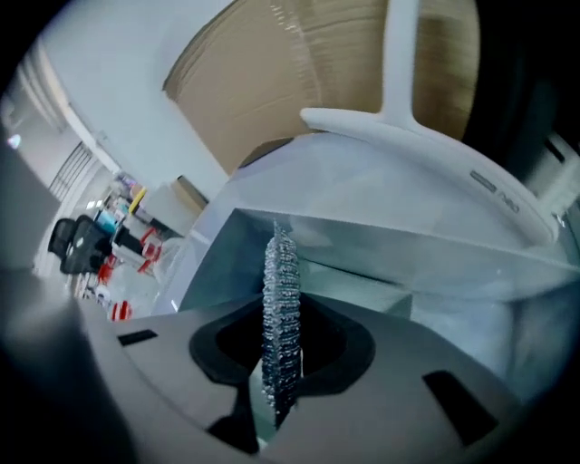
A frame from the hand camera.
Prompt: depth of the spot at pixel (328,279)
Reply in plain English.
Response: The spot at pixel (328,279) is at a depth of 163 millimeters.

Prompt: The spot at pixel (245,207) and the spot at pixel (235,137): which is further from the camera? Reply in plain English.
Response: As for the spot at pixel (245,207) and the spot at pixel (235,137), the farther away is the spot at pixel (235,137).

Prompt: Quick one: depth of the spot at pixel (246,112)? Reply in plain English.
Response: The distance between the lens and the spot at pixel (246,112) is 174 millimeters.

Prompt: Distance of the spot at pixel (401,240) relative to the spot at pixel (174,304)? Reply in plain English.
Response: A straight line from the spot at pixel (174,304) to the spot at pixel (401,240) would be 168 millimeters long.

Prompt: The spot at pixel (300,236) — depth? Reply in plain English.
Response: The distance from the camera to the spot at pixel (300,236) is 114 millimeters.

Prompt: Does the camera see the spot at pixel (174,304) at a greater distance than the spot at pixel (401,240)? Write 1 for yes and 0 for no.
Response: 1

